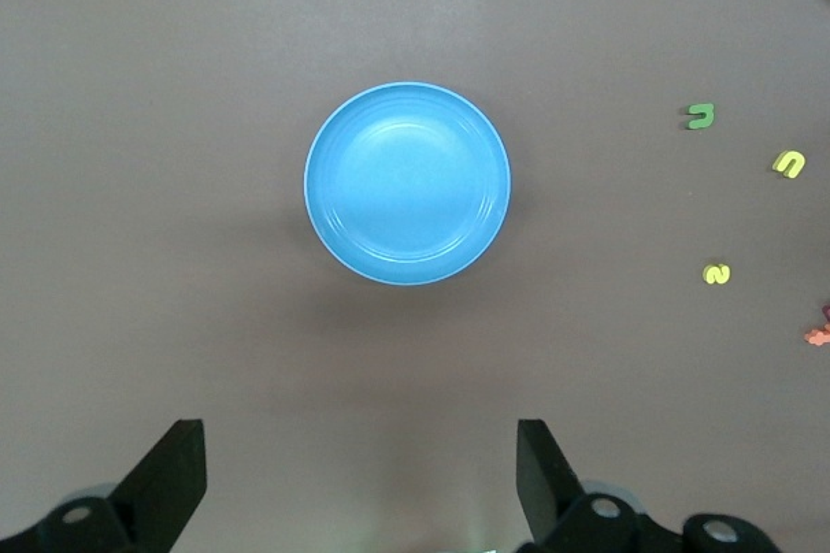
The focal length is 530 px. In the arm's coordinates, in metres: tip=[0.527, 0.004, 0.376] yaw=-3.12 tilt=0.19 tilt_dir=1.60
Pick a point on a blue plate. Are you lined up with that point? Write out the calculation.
Blue plate: pixel (408, 170)
Where the gripper would land: (384, 189)
Error right in the picture ≈ 0.024 m
Error up in the picture ≈ 0.018 m
Picture right, in the arm's axes = (cos(yaw), sin(yaw)) = (cos(-3.12), sin(-3.12)) = (-1.000, -0.022)
Picture up, in the arm's axes = (-sin(yaw), cos(yaw)) = (0.022, -1.000)
Move = error right × picture right + error up × picture up = 0.024 × (-1.000, -0.022) + 0.018 × (0.022, -1.000) = (-0.024, -0.019) m
New position = tip + move = (0.527, 0.004) + (-0.024, -0.019) = (0.503, -0.015) m
Length of the move = √((-0.024)² + (-0.019)²) = 0.031 m
Lined up (within 0.02 m)? 0.031 ≥ 0.02, so no
